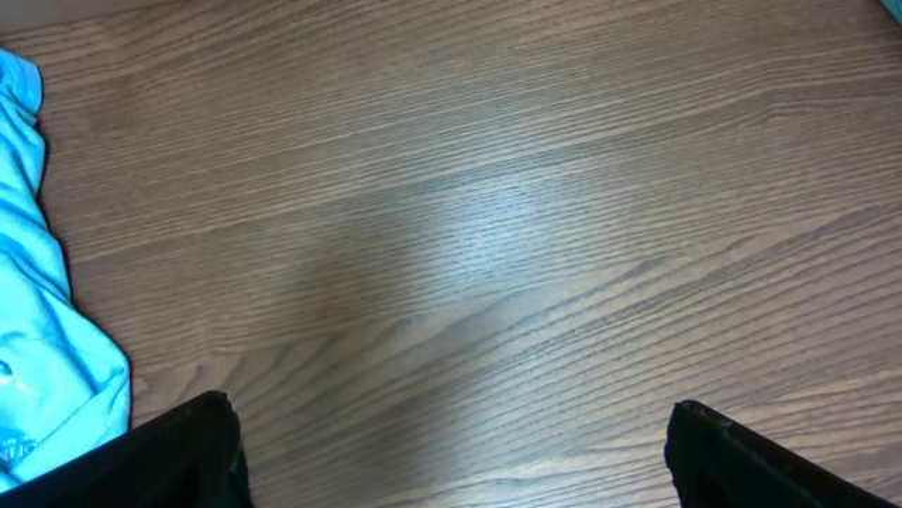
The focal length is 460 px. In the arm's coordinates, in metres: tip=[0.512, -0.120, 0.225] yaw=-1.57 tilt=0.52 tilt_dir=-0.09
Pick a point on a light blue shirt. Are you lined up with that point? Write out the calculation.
Light blue shirt: at (64, 366)
Spot straight below the gripper: (433, 321)
Error right in the picture ≈ -0.236 m
Error up in the picture ≈ -0.029 m
Picture right, in the arm's axes = (cos(yaw), sin(yaw)) = (cos(-1.57), sin(-1.57)) = (0.001, -1.000)
Picture up, in the arm's axes = (-sin(yaw), cos(yaw)) = (1.000, 0.001)
Move = error right × picture right + error up × picture up = -0.236 × (0.001, -1.000) + (-0.029) × (1.000, 0.001) = (-0.029, 0.236) m
Target = tip + move = (0.512, -0.120) + (-0.029, 0.236) = (0.483, 0.116) m
Distance to move = √((-0.029)² + 0.236²) = 0.238 m
Lined up (within 0.02 m)? 0.238 ≥ 0.02, so no
